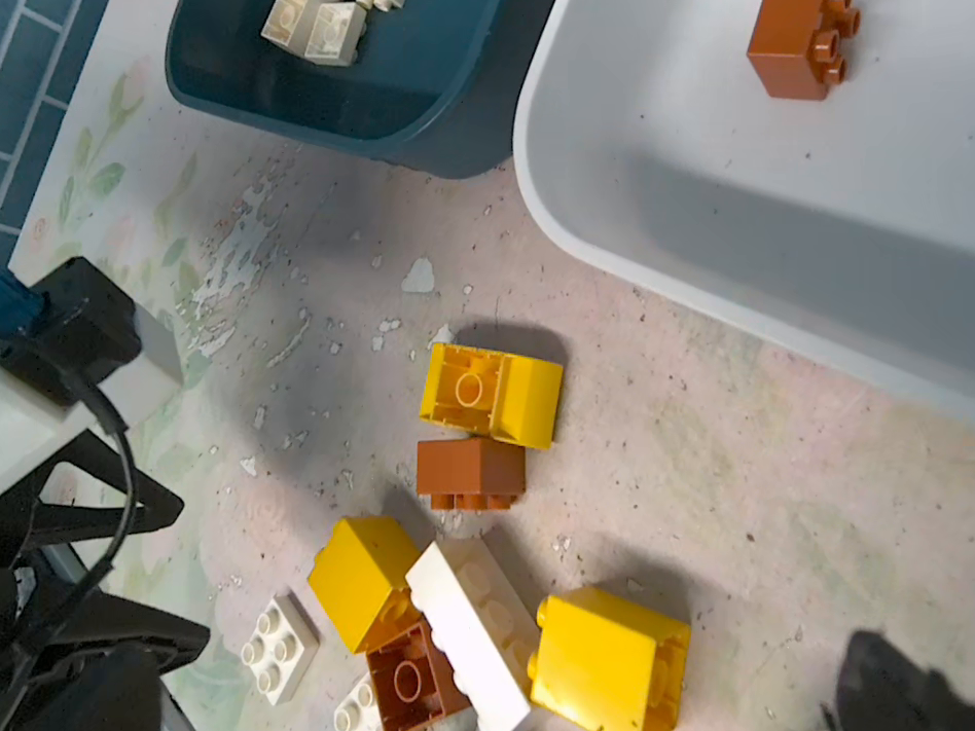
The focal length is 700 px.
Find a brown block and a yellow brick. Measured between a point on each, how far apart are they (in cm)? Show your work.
Brown block: at (808, 14), depth ≈ 22.3 cm
Yellow brick: at (609, 662), depth ≈ 21.5 cm
Offset in the image plane ≈ 20.0 cm
Depth offset = 22.3 − 21.5 = 0.8 cm
Distance = √(offset in the image plane² + depth offset²) = √(20.0² + 0.8²) = 20.0 cm
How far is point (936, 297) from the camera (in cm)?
21.3
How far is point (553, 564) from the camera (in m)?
0.266
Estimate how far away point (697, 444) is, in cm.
24.6
